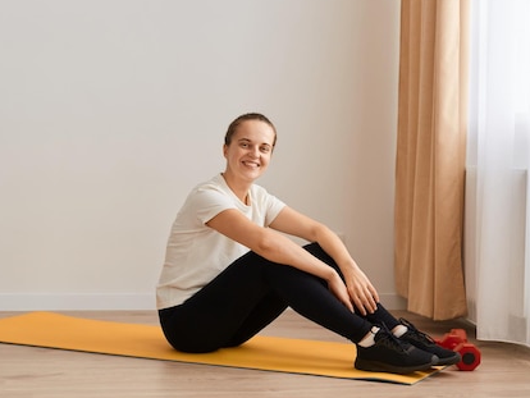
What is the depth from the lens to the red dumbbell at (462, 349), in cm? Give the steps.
Opposite edges: (448, 332), (476, 369)
True size across the view ≈ 13.8 cm
Size in pixels = √((476 − 448)² + (369 − 332)²) = 46 px
Focal length ≈ 1060 px
Depth = focal length × true size ÷ size in pixels = 1060 × 13.8 ÷ 46 = 318.0 cm
